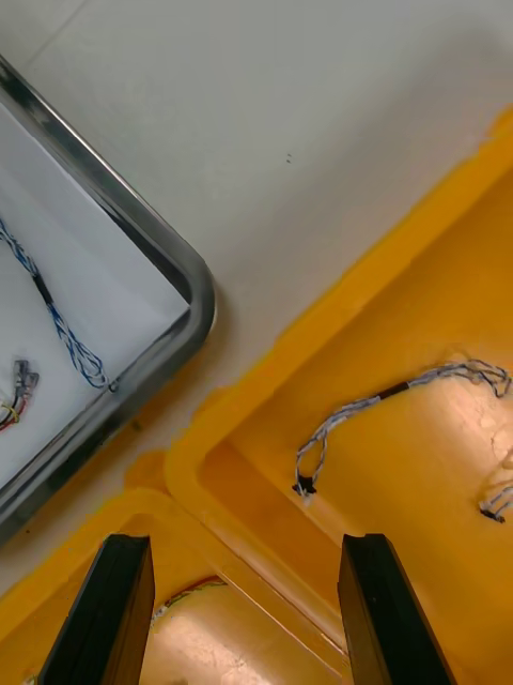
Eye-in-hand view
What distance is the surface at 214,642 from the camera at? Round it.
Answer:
Looks like 30 cm.
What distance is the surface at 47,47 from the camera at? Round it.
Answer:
Looks like 24 cm.
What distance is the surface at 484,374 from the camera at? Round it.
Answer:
Looks like 27 cm.
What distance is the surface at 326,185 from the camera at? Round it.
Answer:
Looks like 25 cm.
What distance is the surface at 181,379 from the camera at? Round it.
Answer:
Looks like 27 cm.
